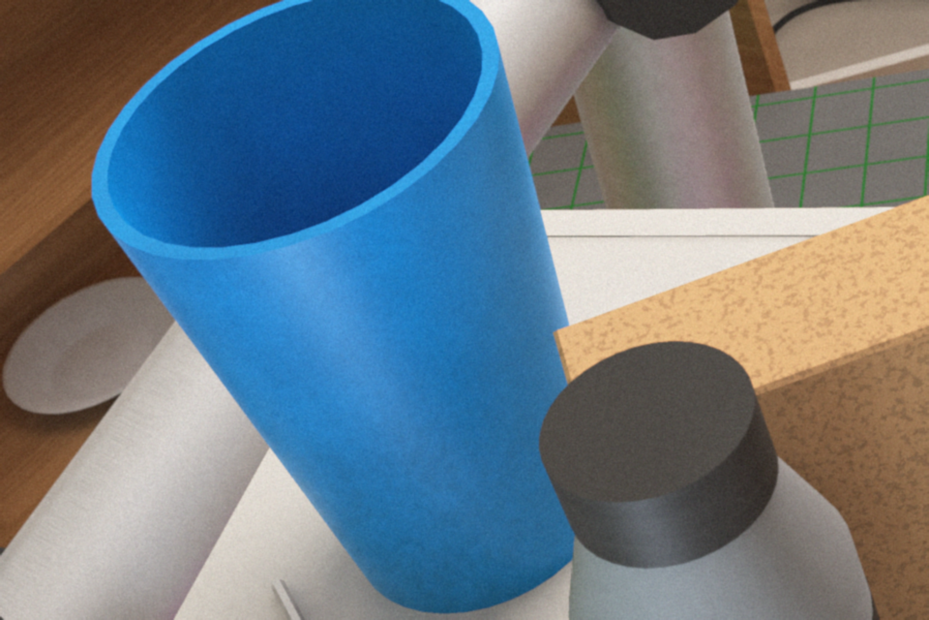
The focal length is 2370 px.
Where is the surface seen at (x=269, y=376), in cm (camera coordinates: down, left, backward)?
(1.1, 3.4, -40.9)

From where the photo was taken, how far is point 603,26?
75.2cm

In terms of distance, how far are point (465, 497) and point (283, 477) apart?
81mm

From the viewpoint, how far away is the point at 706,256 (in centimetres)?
51.0

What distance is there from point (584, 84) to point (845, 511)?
44.7cm

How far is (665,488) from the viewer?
0.306 meters

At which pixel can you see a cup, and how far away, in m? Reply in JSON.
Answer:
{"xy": [373, 298], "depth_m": 0.393}

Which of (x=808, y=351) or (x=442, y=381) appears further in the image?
(x=442, y=381)

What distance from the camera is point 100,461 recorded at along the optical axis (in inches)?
27.18

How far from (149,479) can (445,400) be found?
0.935 ft

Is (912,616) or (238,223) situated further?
(238,223)

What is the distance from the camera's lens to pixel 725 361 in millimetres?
320

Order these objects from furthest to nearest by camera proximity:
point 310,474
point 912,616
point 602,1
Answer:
point 602,1
point 310,474
point 912,616

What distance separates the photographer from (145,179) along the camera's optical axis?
0.430m

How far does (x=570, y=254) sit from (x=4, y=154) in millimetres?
1329

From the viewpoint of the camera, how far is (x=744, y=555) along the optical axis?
316 mm

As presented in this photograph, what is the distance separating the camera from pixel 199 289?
39.5 cm

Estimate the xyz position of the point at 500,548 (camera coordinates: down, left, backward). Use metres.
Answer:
(0.045, -0.007, -0.443)
